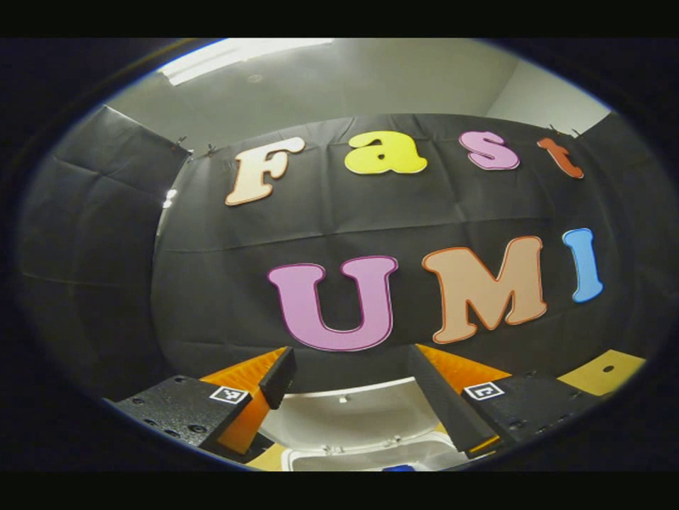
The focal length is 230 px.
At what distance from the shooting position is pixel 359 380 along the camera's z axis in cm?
44.8

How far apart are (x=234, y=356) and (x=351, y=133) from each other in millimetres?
838

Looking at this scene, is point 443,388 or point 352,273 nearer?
point 443,388

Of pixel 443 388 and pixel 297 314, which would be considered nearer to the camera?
pixel 443 388

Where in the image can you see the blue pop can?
(399, 468)

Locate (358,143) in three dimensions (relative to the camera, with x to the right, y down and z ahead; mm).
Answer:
(56, -391, 609)

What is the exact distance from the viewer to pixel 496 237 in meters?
0.45

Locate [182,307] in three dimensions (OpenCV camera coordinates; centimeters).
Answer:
(-47.4, 17.4, 53.4)

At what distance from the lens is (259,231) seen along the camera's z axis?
56.2cm

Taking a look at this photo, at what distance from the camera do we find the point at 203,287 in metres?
0.54

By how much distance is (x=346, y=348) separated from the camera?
468 mm

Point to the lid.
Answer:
[351, 418]

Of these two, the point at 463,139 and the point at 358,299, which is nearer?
the point at 358,299

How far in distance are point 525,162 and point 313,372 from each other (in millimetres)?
958

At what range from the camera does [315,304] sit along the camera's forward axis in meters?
0.50

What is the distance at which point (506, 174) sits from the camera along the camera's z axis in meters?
0.49

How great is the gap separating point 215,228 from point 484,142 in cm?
91.5

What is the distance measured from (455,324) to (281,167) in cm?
68.3

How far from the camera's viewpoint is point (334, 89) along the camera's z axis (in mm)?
1242
